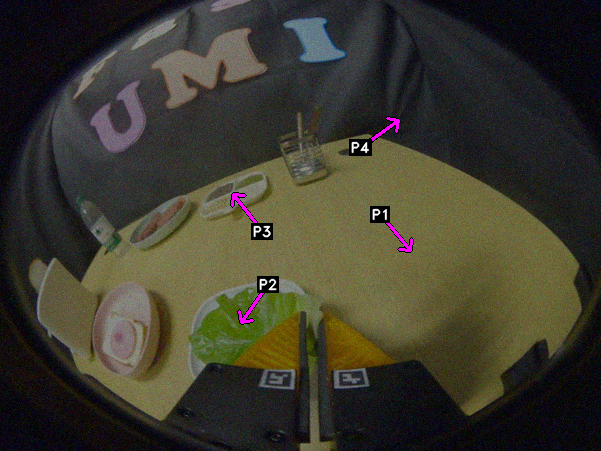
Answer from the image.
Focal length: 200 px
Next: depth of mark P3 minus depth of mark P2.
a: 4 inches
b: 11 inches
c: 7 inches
b
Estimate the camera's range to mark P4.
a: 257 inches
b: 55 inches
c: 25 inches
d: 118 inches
c
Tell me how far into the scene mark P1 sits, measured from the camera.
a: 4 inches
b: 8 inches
b
